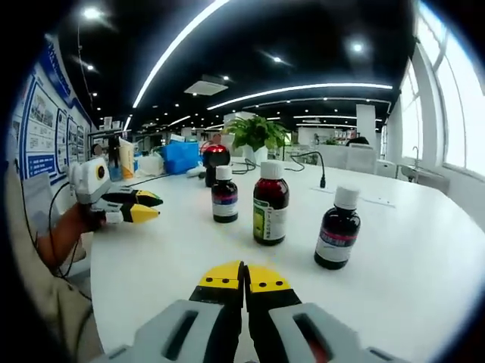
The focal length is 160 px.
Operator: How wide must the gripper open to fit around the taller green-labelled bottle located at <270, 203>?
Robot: 1.8 in
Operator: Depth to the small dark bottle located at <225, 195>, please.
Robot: 10.7 in
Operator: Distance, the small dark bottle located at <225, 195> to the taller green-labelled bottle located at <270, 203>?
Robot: 4.0 in
